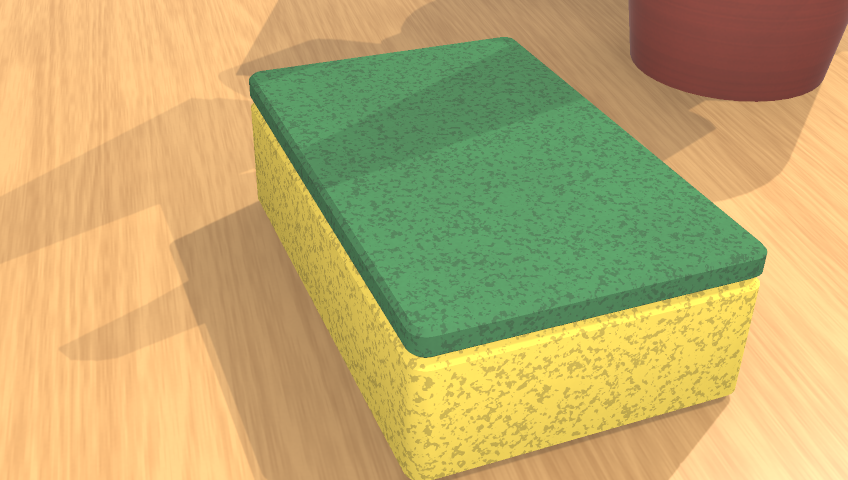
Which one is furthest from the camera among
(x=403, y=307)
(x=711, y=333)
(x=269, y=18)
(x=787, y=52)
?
(x=269, y=18)

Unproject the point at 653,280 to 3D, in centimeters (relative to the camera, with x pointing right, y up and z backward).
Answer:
(3.9, -0.7, -18.1)

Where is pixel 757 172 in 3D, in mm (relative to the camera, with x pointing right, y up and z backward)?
(90, 18, -285)

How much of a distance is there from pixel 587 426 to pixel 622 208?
0.041 m

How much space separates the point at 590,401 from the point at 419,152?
62 millimetres

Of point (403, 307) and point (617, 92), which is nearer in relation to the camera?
point (403, 307)

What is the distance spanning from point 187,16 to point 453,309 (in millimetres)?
236

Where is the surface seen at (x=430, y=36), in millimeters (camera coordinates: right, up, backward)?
(2, 70, -361)

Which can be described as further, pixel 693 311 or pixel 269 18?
pixel 269 18

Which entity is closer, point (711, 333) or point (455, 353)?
point (455, 353)

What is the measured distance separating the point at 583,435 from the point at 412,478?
3.3cm

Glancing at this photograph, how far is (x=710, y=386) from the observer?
0.202 metres

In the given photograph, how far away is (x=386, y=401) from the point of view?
0.616ft

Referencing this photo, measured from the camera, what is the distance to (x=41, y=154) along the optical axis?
11.23 inches

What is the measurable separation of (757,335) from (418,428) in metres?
0.087

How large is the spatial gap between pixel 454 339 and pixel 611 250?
0.120 ft

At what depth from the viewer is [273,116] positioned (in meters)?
0.231

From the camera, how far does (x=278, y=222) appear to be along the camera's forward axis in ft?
0.807

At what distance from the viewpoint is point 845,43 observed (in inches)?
14.28

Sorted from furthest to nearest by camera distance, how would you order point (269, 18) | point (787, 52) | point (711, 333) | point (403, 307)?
1. point (269, 18)
2. point (787, 52)
3. point (711, 333)
4. point (403, 307)

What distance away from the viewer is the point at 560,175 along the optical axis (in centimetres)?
21.0

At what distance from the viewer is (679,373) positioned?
0.196 meters

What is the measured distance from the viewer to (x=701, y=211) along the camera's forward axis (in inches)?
7.84
